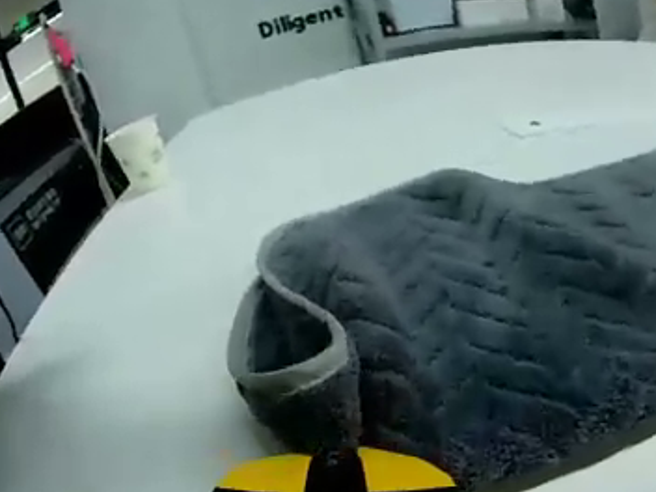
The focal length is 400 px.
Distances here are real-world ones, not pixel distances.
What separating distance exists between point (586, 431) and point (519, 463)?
2.5 centimetres

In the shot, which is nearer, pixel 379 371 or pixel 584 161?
pixel 379 371

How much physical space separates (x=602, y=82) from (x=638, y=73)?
0.506 feet

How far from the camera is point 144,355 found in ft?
0.654

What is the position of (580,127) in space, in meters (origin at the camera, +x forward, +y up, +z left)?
(0.310, 0.118, -0.239)

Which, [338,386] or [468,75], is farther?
[468,75]

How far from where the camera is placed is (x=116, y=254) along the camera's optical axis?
1.080ft

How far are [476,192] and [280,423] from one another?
0.514 ft

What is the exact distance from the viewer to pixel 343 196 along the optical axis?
0.963 feet

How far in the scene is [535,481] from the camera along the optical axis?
0.316 feet

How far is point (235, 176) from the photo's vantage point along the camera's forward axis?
0.401 m

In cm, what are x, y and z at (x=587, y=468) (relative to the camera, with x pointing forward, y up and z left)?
(9.3, -7.0, -8.5)

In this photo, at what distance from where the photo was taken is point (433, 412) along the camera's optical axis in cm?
11.7

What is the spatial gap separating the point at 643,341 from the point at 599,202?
0.357 feet

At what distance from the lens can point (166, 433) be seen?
150mm

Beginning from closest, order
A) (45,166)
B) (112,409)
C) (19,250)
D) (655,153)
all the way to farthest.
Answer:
(112,409)
(655,153)
(19,250)
(45,166)

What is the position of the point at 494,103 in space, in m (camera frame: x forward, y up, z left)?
(0.412, 0.170, -0.193)

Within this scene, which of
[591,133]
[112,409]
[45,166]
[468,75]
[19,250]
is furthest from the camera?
[45,166]

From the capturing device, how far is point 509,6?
74.46 inches

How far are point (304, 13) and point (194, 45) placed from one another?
2.307 feet

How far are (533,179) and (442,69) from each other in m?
0.478

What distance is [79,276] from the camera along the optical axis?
31.6cm

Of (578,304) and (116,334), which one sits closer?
(578,304)
